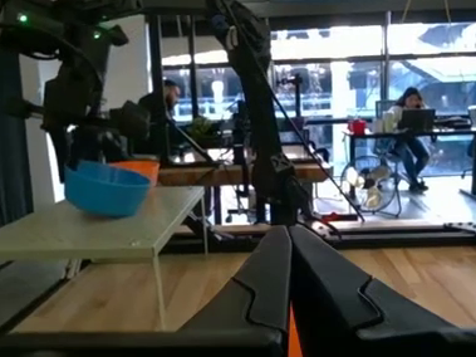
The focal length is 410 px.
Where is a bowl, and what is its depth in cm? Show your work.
Position in the image: (107, 190)
Edges: (64, 184), (145, 196)
Apparent size = √((145 − 64)² + (196 − 184)²) = 82 px
Physical size ≈ 10.2 cm
Distance from the camera = focal length × physical size ÷ apparent size = 410 × 10.2 ÷ 82 = 51.0 cm
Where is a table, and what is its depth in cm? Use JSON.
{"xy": [438, 131], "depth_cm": 361.6}
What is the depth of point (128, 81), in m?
3.922
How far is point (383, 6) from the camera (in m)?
4.226
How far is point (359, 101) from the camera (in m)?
4.389
